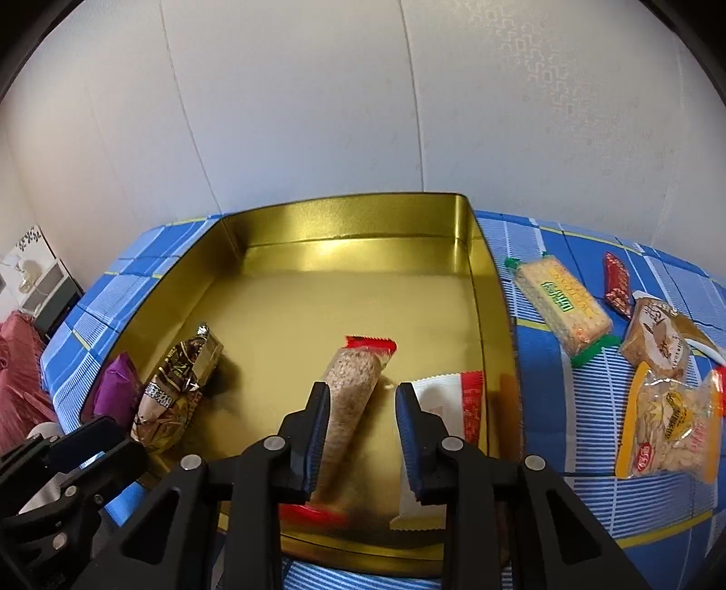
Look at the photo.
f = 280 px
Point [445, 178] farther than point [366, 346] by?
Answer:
17.0 cm
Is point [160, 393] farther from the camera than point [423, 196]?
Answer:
no
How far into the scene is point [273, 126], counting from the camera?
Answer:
33.1 cm
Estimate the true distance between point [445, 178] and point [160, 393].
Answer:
38.4 cm
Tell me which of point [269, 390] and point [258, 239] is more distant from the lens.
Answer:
point [258, 239]
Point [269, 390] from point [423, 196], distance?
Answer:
21.1 cm
